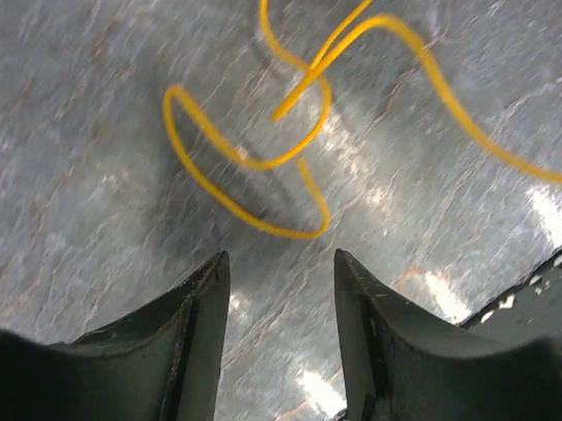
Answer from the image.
Input: how about the point at (x=493, y=231), is it farther than 0.4m from the camera
True or false?
Output: False
Input: Is it the case that the point at (x=32, y=35) lies farther from the camera than the point at (x=167, y=324)? True or false?
Output: True
Input: the point at (x=189, y=18) vs the point at (x=464, y=229), which is further away
Reply in plain English.
Output: I think the point at (x=464, y=229).
Input: Estimate the camera's range to the point at (x=482, y=37). Give it in meters. Reply in plain English.
Output: Roughly 0.150m from the viewpoint.
